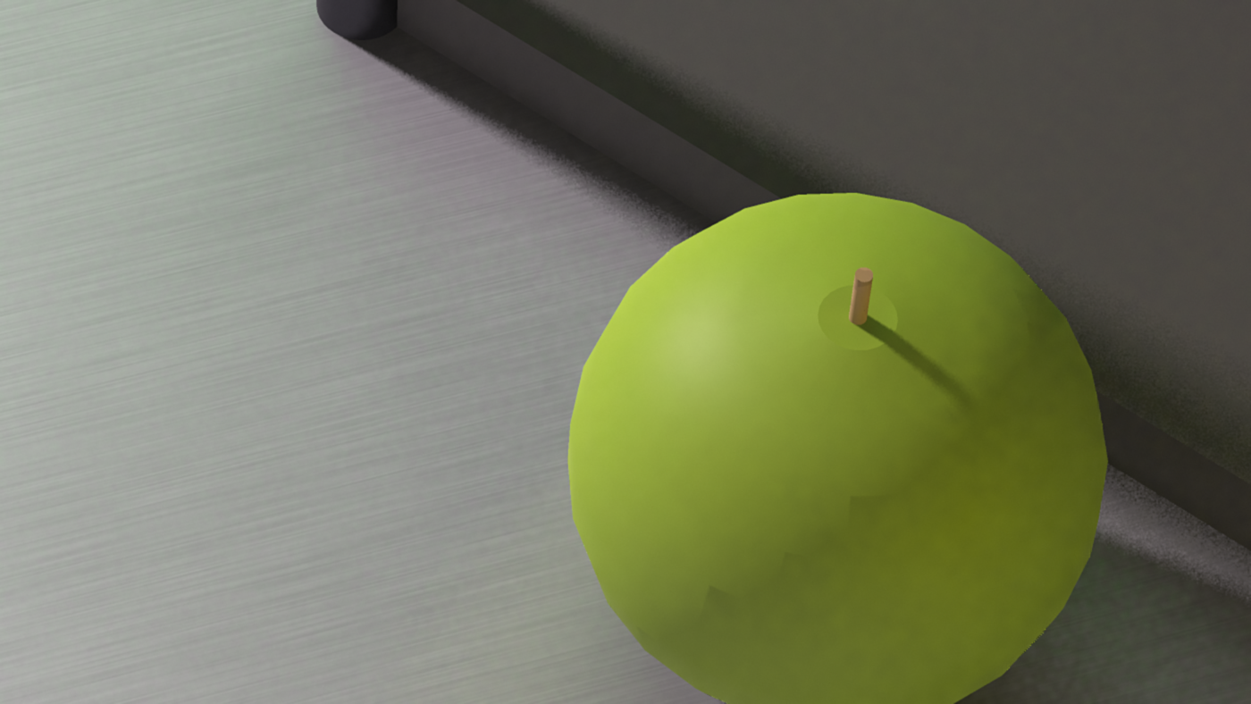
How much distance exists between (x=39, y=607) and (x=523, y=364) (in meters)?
0.085

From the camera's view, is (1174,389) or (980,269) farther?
(1174,389)

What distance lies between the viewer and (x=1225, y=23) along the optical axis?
838mm

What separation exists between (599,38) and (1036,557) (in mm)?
136

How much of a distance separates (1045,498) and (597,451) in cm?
6.4

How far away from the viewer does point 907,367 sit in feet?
2.393

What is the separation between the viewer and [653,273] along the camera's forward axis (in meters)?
0.754

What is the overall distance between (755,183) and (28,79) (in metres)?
0.119

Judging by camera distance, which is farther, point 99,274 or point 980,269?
point 99,274

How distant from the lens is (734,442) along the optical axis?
72.7cm

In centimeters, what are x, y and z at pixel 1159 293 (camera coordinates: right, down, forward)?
(8.2, -0.9, 80.7)

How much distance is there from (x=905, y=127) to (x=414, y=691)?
12.2cm

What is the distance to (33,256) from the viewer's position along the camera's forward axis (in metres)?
0.820

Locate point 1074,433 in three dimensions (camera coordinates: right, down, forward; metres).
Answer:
(0.063, 0.012, 0.742)

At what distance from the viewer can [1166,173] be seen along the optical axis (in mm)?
820

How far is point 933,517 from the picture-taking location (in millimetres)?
726

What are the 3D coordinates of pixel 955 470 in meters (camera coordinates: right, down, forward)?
(0.046, 0.016, 0.727)

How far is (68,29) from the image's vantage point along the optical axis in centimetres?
84.6

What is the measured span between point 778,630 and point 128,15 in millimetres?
180

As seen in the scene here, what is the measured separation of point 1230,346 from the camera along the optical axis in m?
0.802
